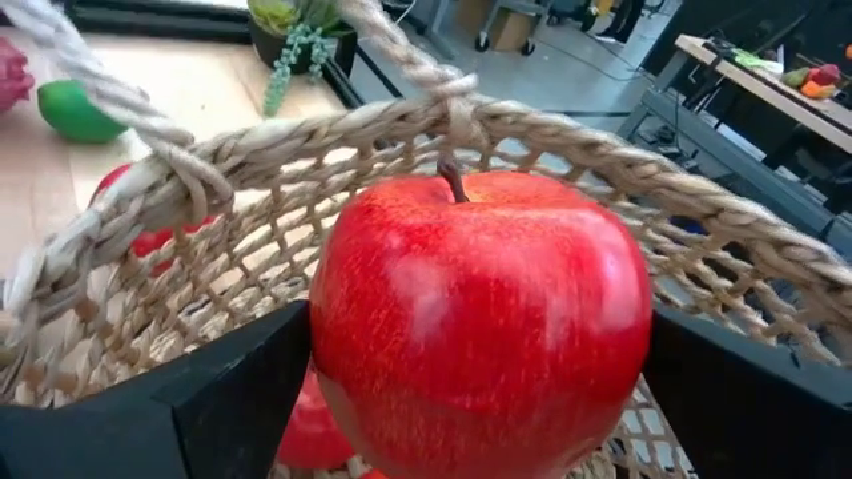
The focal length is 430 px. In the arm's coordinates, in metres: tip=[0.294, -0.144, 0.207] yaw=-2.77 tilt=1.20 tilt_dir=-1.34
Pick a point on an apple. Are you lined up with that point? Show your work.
Apple: pixel (479, 313)
Spot straight below the gripper: (469, 315)
Gap right in the picture ≈ -0.012 m, after correcting for the viewing angle (in raw pixels, the point is right of the landing spot)
Gap up in the picture ≈ -0.021 m
Picture right, in the arm's axes = (cos(yaw), sin(yaw)) = (cos(-2.77), sin(-2.77)) = (-0.932, -0.363)
Picture up, in the arm's axes = (-sin(yaw), cos(yaw)) = (0.363, -0.932)
Move = gap right · picture right + gap up · picture up = -0.012 · (-0.932, -0.363) + (-0.021) · (0.363, -0.932) = (0.004, 0.024) m
Target = tip + move = (0.294, -0.144) + (0.004, 0.024) = (0.298, -0.120) m
Distance to move = √(0.004² + 0.024²) = 0.024 m
Lined up (within 0.02 m)? 0.024 ≥ 0.02, so no
